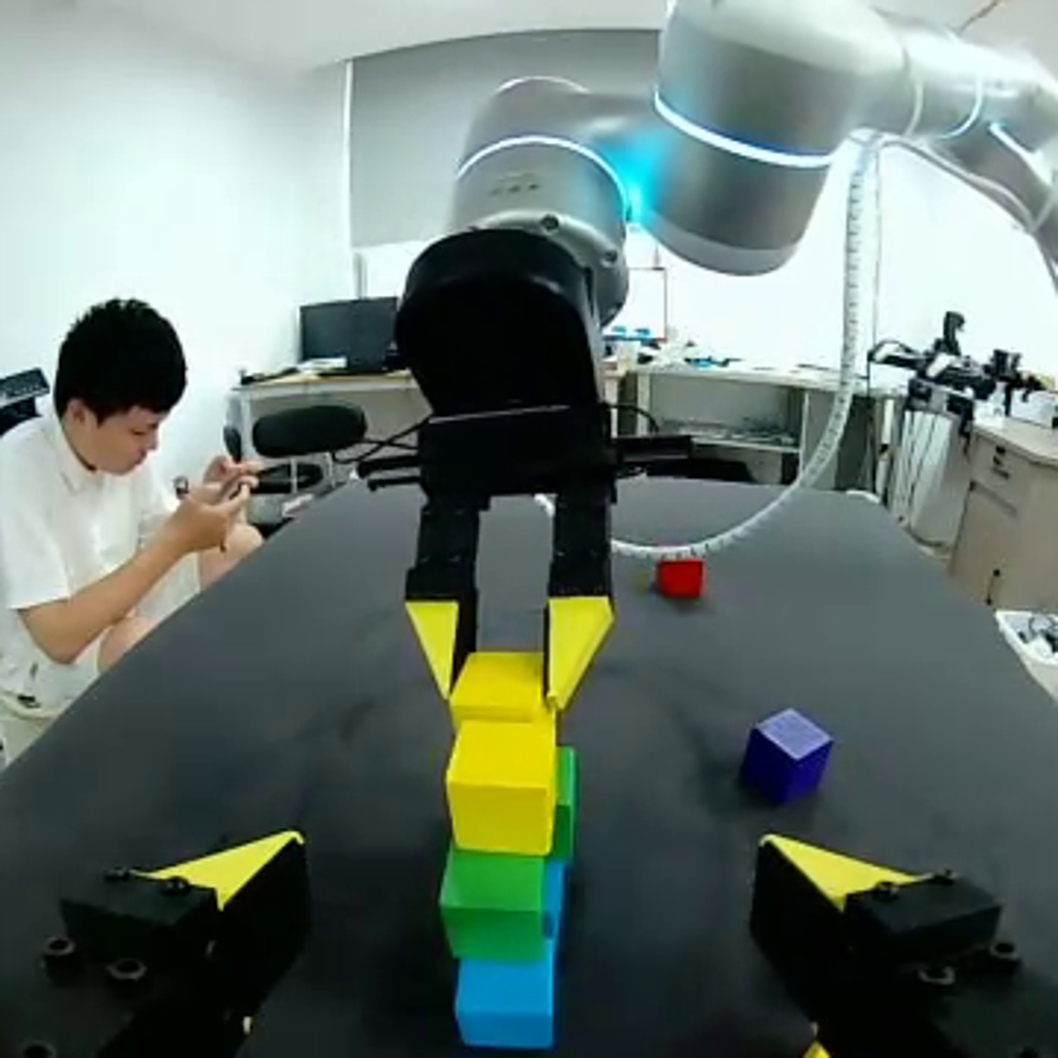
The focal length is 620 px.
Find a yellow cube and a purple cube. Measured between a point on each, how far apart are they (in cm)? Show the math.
Yellow cube: at (504, 774), depth ≈ 17.8 cm
Purple cube: at (789, 750), depth ≈ 26.5 cm
Offset in the image plane ≈ 12.9 cm
Depth offset = 26.5 - 17.8 = 8.7 cm
Distance = √(offset in the image plane² + depth offset²) = √(12.9² + 8.7²) = 15.6 cm
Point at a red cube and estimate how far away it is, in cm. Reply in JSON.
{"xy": [680, 577], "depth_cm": 46.7}
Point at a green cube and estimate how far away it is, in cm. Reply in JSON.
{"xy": [489, 891], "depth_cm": 17.4}
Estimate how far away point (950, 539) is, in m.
2.059
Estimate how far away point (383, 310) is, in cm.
281.5
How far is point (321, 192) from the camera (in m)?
2.778
